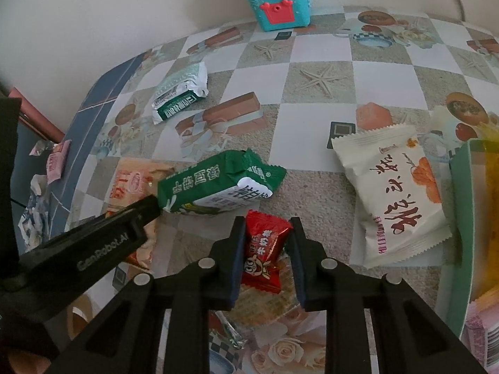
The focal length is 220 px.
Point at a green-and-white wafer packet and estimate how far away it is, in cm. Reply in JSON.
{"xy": [219, 185], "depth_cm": 11.6}
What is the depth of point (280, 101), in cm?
18.8
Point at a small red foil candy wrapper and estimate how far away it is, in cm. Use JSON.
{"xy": [264, 251], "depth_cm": 10.1}
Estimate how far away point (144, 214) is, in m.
0.142
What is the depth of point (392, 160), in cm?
11.8
